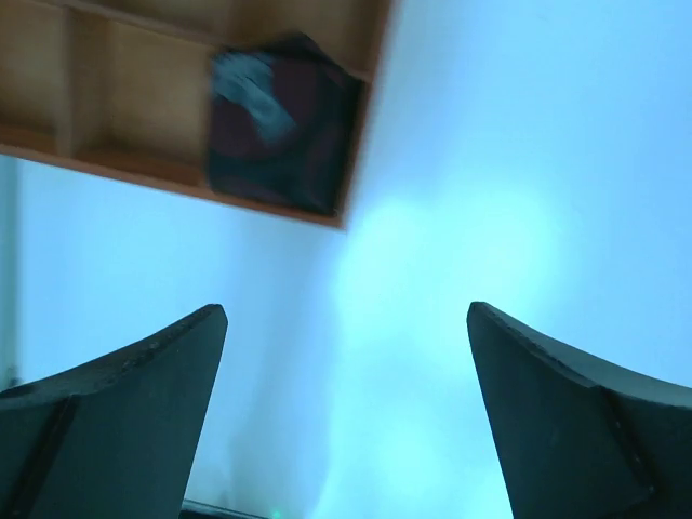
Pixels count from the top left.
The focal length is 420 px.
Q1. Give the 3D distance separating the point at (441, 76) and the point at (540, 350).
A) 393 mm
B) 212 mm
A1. B)

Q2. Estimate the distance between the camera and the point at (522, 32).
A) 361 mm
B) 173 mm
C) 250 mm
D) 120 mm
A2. C)

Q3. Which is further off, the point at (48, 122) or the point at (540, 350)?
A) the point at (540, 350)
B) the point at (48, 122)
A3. B)

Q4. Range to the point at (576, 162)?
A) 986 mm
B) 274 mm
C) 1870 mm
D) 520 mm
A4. B)

